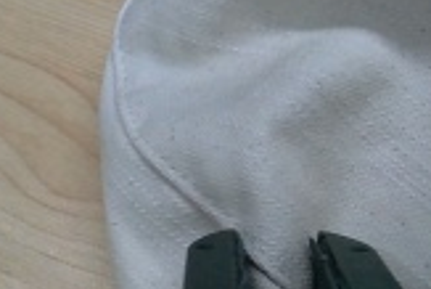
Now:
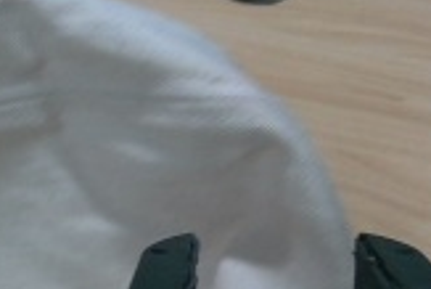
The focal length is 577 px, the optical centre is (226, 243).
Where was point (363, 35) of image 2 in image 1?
out of view
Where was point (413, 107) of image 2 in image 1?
out of view
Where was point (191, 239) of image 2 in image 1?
on the gripper
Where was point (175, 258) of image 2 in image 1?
on the gripper
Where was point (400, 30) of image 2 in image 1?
out of view
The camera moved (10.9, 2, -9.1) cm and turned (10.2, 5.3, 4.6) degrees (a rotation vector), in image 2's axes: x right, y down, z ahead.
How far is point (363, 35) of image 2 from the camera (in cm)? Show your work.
In image 1: out of view, so can't triangulate
Depth ≈ 36.3 cm
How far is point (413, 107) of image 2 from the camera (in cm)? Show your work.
In image 1: out of view, so can't triangulate
Depth ≈ 31.2 cm
